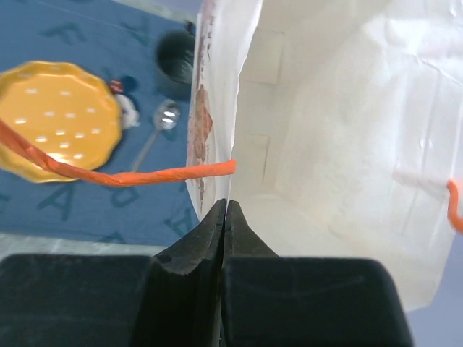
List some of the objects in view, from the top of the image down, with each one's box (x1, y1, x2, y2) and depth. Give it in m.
- blue placemat: [0, 0, 197, 246], 0.503 m
- dark green cup: [156, 24, 195, 100], 0.485 m
- yellow plate: [0, 61, 122, 183], 0.462 m
- metal spoon: [132, 100, 181, 172], 0.508 m

